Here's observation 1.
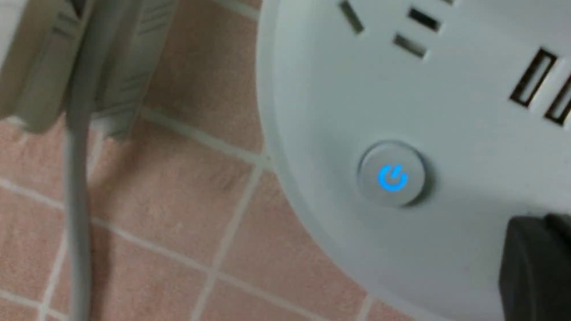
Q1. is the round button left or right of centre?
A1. Right

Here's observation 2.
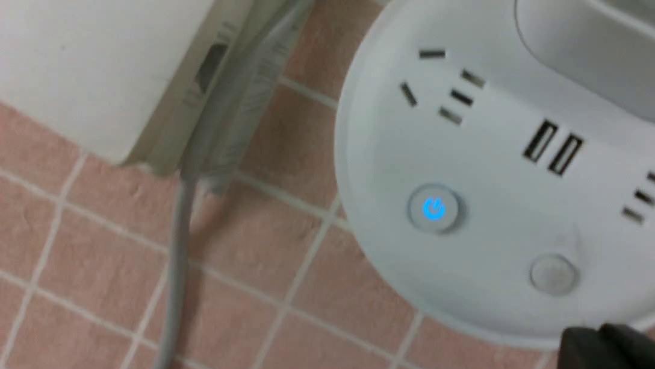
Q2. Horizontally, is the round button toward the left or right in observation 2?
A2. Right

